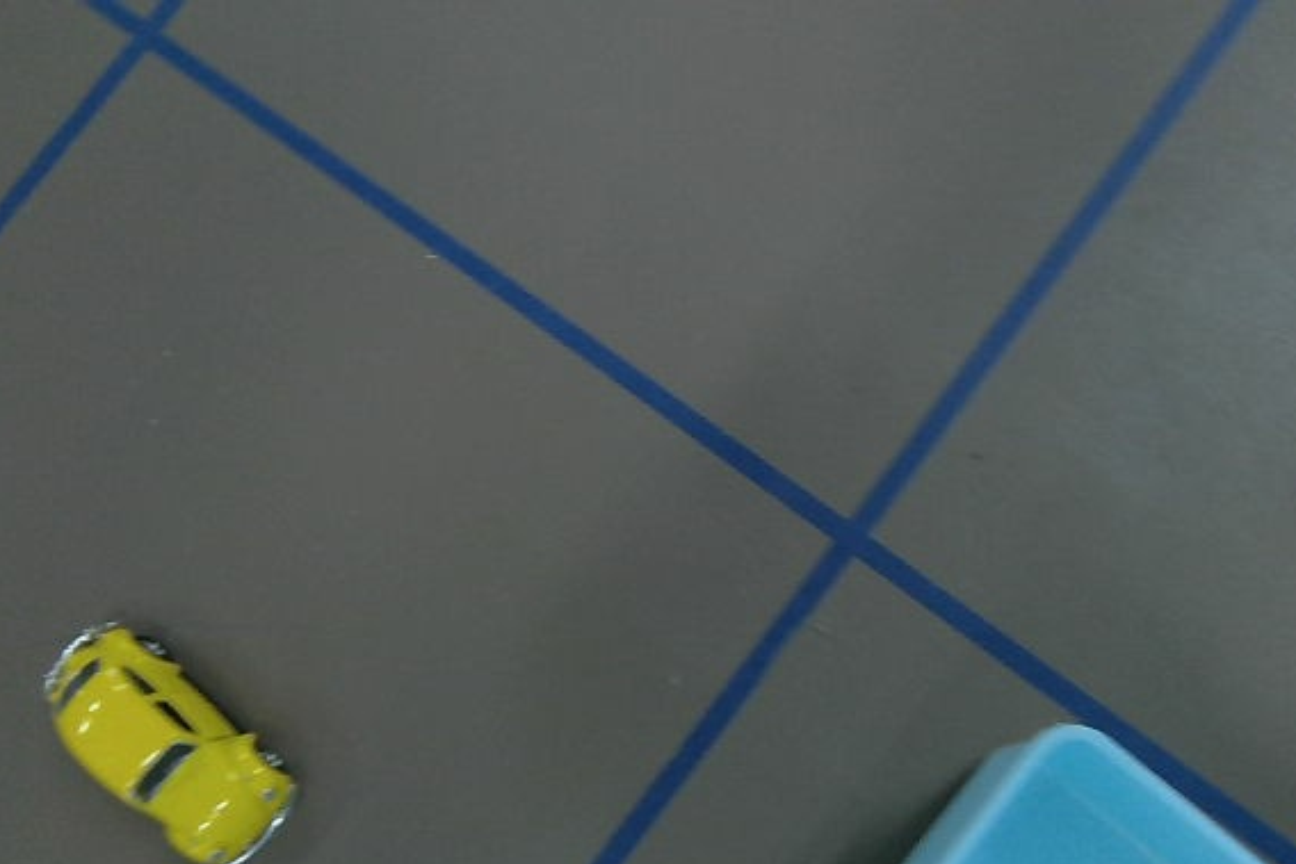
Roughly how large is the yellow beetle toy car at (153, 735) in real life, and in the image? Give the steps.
True size ≈ 12.0 cm
Endpoints: (63, 649), (264, 842)
Size in the image = √((264 - 63)² + (842 - 649)²) = 279 px
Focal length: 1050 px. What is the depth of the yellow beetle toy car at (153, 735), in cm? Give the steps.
Distance = focal length · true size / size in the image = 1050 · 12.0 / 279 = 45.2 cm
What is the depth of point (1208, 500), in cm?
42.5
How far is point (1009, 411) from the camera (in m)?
0.44
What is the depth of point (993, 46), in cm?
46.0
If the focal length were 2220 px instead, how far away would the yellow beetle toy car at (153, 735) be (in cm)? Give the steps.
Distance = focal length · true size / size in the image = 2220 · 12.0 / 279 = 95.5 cm
